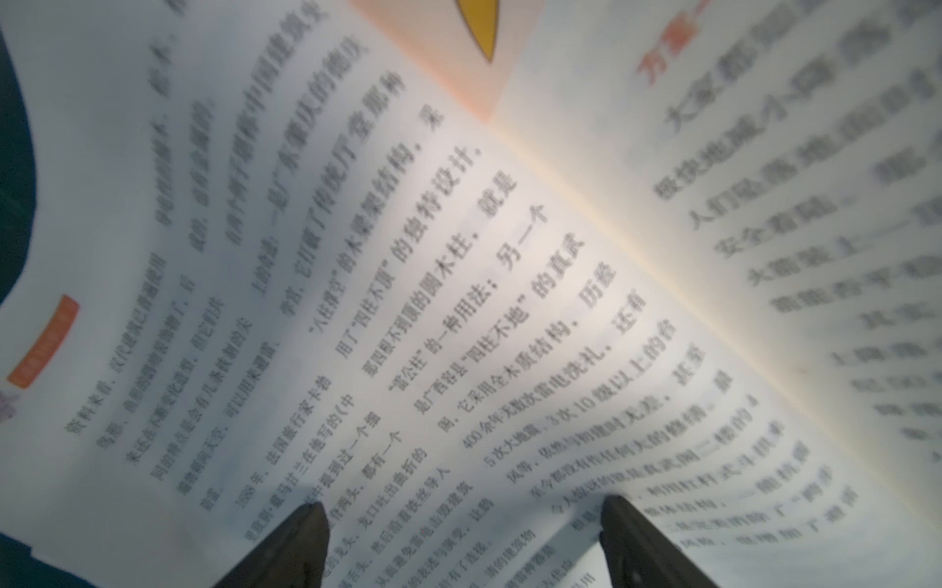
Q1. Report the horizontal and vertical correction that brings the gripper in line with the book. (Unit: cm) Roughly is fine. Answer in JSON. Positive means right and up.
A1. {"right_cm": 0, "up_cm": 6}

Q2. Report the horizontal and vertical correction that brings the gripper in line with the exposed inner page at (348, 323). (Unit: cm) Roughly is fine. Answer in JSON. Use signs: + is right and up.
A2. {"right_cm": -3, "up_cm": 5}

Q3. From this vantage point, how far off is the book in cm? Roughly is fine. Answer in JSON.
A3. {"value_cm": 7}

